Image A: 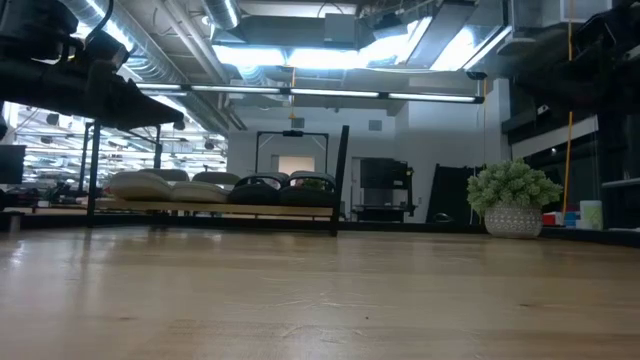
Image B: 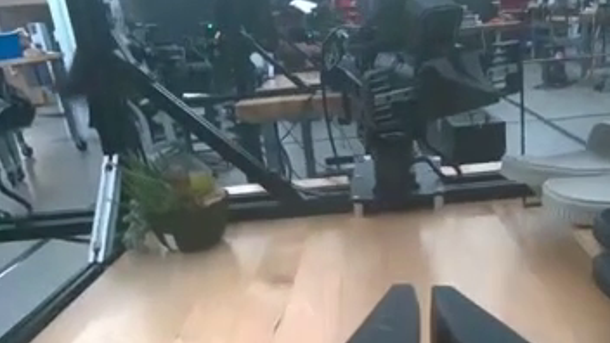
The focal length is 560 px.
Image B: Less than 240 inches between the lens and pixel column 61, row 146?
yes

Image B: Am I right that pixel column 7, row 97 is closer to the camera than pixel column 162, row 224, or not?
no

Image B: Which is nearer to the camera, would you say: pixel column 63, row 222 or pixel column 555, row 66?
pixel column 63, row 222

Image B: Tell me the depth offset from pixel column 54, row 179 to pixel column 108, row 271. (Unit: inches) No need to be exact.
approx. -123 inches

